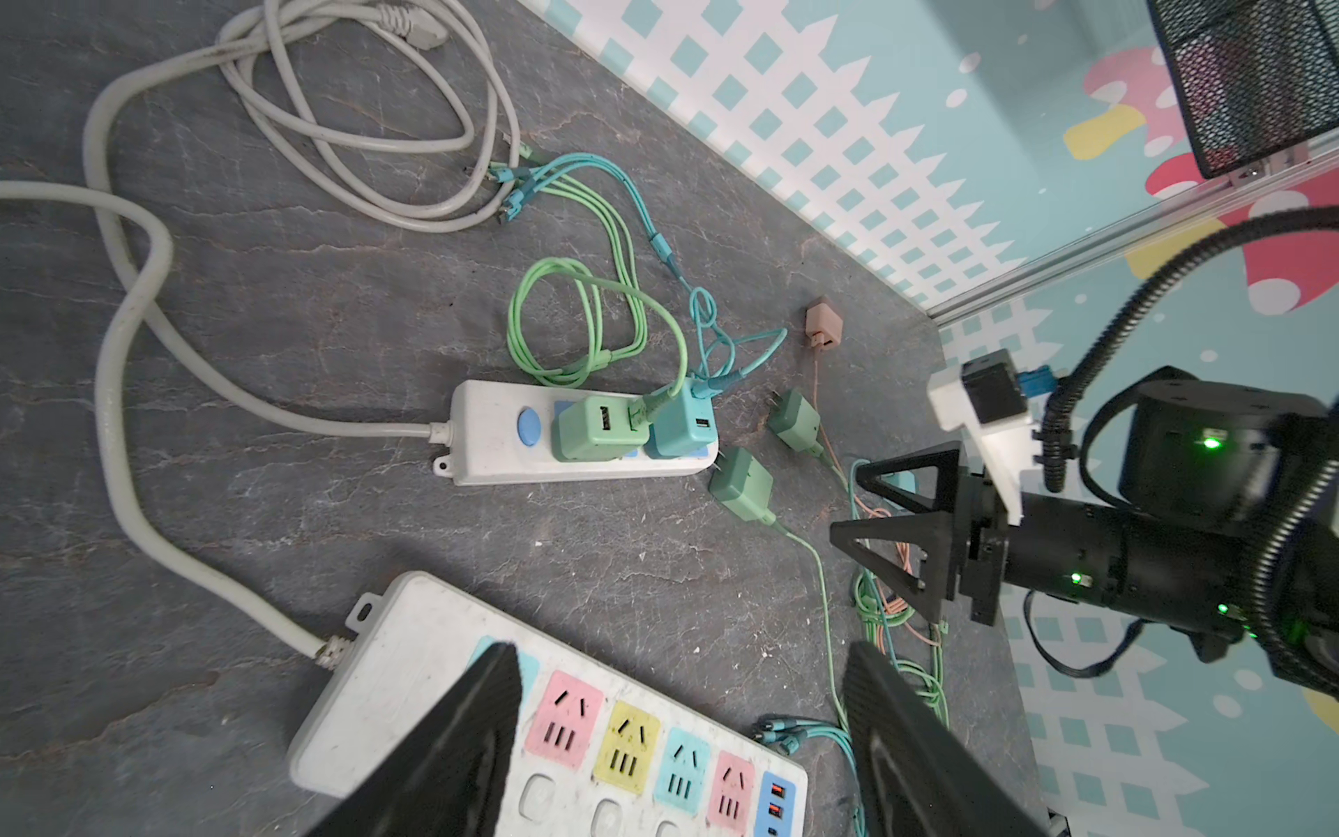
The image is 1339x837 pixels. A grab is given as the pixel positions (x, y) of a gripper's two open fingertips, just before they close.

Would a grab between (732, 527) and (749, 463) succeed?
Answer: Yes

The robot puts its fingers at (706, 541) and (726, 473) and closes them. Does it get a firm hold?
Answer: No

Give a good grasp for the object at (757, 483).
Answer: [[716, 533], [755, 452]]

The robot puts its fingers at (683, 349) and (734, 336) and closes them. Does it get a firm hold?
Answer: No

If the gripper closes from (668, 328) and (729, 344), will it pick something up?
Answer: No

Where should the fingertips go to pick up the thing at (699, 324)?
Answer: [[674, 326], [724, 311]]

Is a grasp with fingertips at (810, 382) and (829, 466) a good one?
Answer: No

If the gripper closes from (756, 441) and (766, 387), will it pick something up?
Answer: No

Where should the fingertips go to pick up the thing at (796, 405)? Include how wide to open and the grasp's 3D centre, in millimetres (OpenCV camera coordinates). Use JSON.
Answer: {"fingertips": [[782, 381], [805, 471]], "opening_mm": 89, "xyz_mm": [118, 20, 477]}

